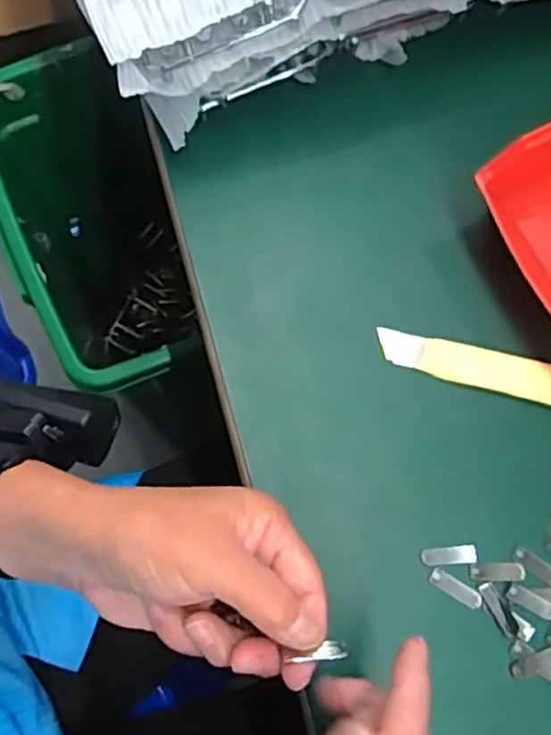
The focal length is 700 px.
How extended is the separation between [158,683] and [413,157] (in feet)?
1.523

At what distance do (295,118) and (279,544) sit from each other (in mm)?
256

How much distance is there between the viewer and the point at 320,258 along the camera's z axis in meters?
0.404

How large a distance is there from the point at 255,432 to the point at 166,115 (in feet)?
0.580

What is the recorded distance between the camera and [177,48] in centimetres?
36.0

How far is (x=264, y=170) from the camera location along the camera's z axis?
41.7 cm

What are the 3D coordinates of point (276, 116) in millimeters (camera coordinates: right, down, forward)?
(0, -148, 423)

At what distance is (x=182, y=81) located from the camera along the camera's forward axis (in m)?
0.368

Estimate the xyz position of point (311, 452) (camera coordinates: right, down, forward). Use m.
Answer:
(0.020, 0.046, 0.375)

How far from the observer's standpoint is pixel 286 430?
1.237ft

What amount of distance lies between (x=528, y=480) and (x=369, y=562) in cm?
9.5

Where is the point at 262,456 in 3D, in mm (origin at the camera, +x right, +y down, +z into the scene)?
(-7, 48, 373)

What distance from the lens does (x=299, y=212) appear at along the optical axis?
16.21 inches

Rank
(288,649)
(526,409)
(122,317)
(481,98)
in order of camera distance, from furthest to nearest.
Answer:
(122,317)
(481,98)
(526,409)
(288,649)

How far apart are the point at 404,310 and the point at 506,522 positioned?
4.95 inches

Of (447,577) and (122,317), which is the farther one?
(122,317)

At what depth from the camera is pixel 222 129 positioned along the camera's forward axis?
41.5 cm

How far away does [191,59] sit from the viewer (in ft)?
1.192

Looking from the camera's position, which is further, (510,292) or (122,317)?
(122,317)

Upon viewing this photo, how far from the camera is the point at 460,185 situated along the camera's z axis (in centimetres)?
41.1

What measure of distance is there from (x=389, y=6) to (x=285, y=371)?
0.634 feet

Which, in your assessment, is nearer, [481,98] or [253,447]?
[253,447]

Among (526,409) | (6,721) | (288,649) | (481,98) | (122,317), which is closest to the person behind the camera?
(288,649)
